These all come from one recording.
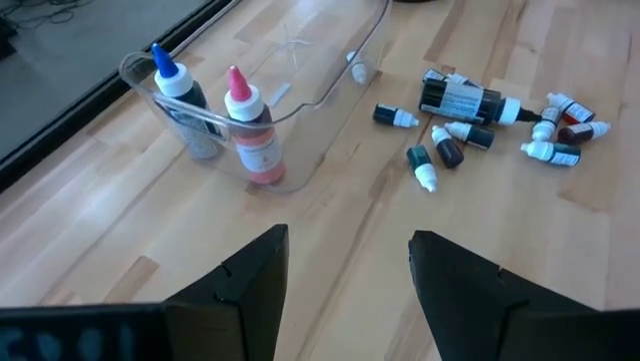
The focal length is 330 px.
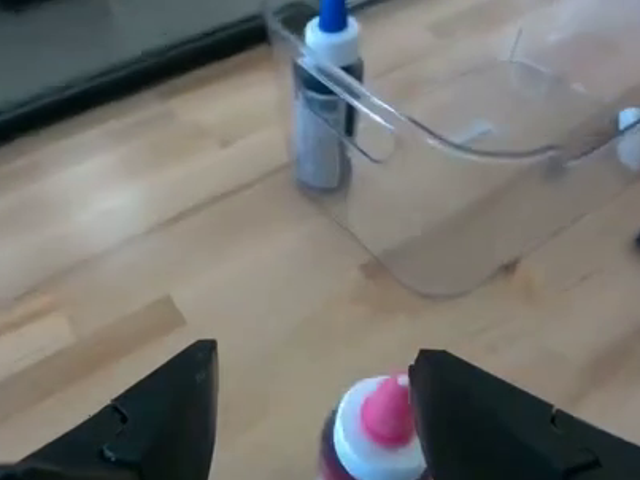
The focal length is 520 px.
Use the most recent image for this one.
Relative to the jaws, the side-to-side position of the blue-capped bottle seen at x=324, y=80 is 1.3 cm to the right.
